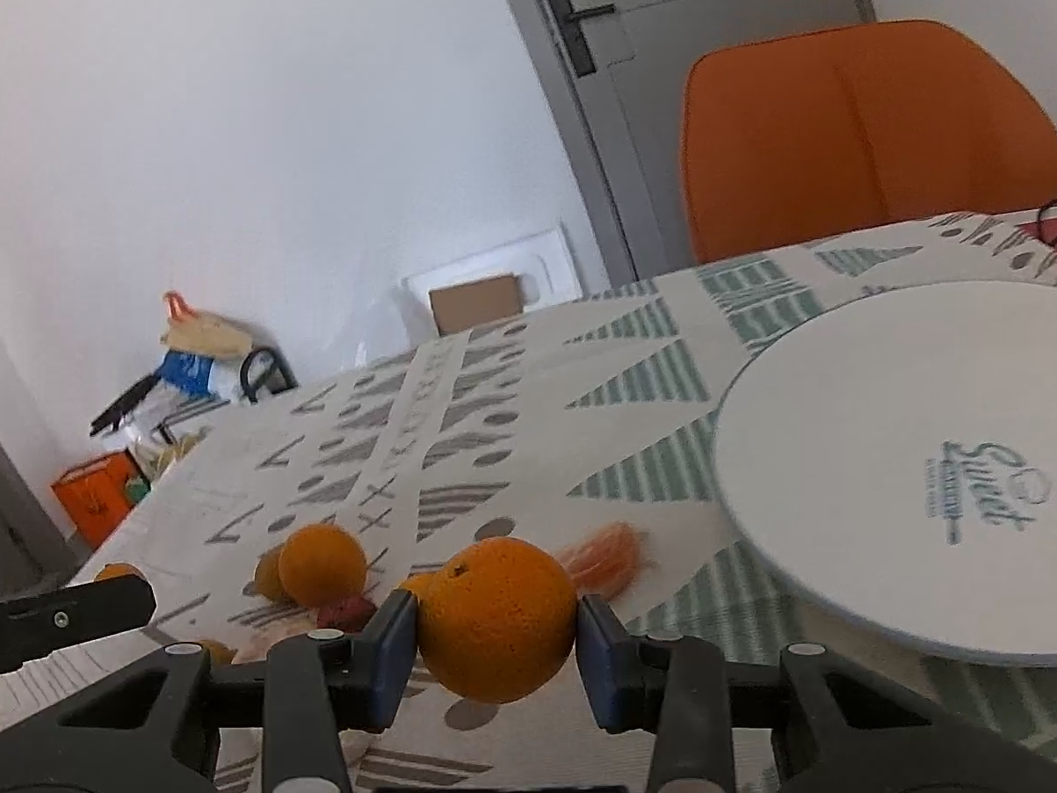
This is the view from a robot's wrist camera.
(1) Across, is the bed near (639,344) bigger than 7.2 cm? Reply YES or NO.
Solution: Not in this picture.
